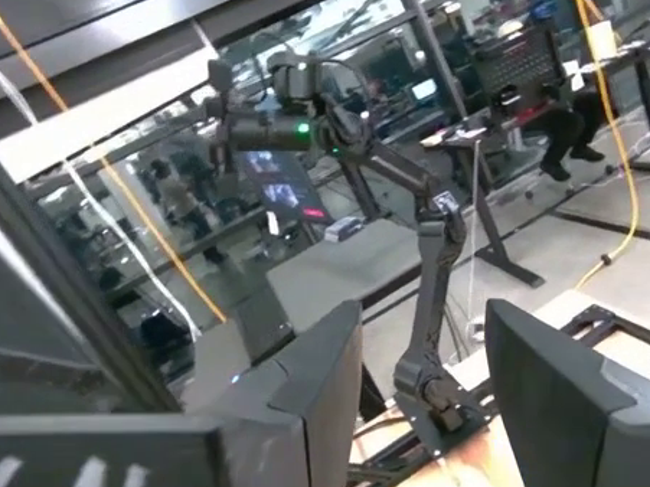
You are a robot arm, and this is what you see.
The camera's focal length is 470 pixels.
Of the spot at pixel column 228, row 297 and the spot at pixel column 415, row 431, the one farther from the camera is the spot at pixel column 228, row 297.
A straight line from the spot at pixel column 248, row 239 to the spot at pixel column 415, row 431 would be 3.2 m long.
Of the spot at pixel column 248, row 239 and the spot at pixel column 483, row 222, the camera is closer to the spot at pixel column 483, row 222.
